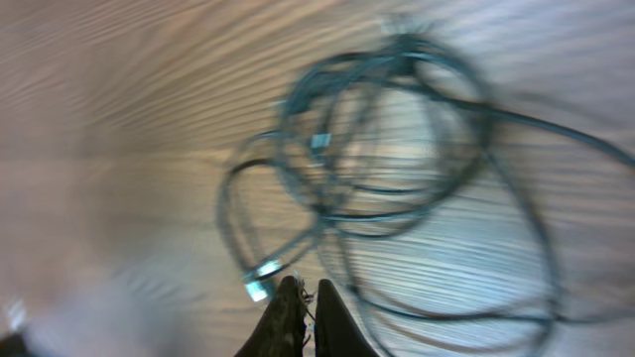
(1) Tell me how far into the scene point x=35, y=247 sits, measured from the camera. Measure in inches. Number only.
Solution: 22.5
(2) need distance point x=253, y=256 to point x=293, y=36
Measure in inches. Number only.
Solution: 7.9
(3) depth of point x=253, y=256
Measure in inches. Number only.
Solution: 12.2
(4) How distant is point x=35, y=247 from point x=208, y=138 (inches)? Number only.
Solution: 20.3
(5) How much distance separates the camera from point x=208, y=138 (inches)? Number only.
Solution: 11.7
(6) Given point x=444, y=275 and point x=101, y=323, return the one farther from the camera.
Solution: point x=101, y=323
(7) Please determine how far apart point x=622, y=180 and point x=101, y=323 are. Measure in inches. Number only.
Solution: 26.2
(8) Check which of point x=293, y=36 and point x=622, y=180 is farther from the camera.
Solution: point x=293, y=36
